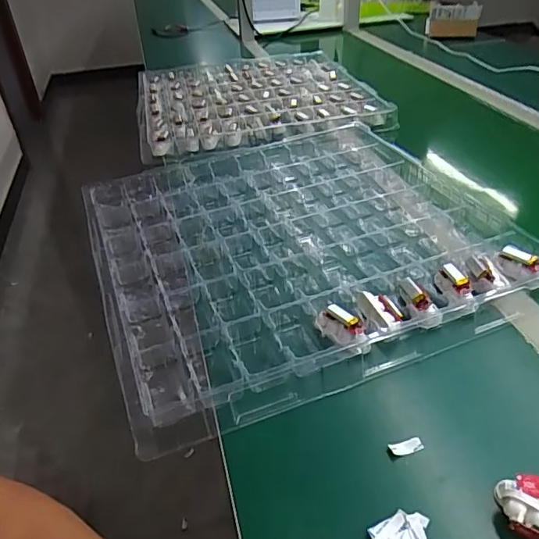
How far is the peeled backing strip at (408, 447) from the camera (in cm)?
38.2
